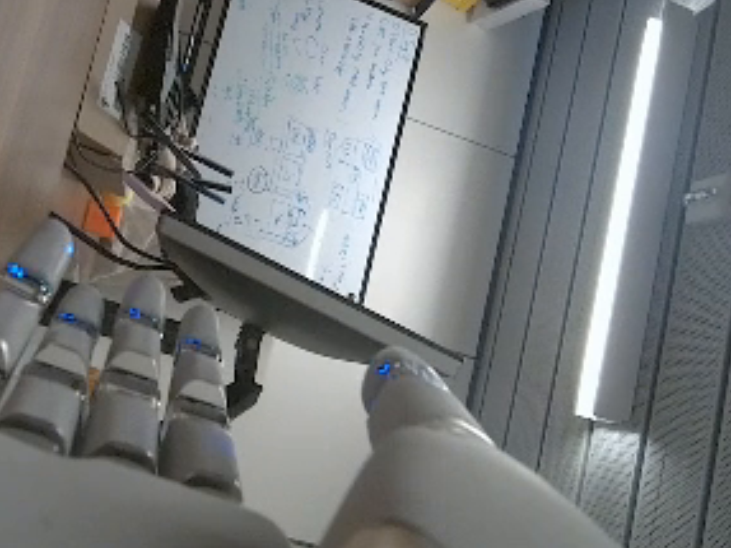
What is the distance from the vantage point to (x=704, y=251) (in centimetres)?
183.6

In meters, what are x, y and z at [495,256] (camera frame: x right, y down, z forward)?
(0.522, -0.060, 2.677)

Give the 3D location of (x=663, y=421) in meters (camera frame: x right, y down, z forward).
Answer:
(0.780, 0.385, 1.765)

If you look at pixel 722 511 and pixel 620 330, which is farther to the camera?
pixel 620 330

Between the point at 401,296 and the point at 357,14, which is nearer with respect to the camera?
the point at 357,14

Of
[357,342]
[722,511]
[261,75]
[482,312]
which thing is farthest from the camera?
[482,312]

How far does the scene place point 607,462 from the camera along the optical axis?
1.876 m

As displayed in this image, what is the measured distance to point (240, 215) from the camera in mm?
2038

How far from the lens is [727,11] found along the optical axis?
2004 mm

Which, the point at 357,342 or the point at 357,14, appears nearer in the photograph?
the point at 357,342

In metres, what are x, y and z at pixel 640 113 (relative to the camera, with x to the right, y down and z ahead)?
(0.782, -0.434, 1.992)

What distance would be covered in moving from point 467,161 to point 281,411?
4.230 feet

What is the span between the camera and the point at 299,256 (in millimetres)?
2101

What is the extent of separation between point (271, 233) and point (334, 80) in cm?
59.0

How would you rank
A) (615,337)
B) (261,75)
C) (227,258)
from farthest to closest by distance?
(261,75), (615,337), (227,258)

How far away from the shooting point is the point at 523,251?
8.295 ft

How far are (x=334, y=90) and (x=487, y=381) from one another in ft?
4.062

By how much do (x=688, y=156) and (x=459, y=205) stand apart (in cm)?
86.2

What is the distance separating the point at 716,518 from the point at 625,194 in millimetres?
852

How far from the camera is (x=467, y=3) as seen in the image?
2.702 metres

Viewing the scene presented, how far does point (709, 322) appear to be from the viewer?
1749 millimetres

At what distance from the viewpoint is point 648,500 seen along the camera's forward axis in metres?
1.729

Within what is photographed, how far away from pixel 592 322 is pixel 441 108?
1.151m
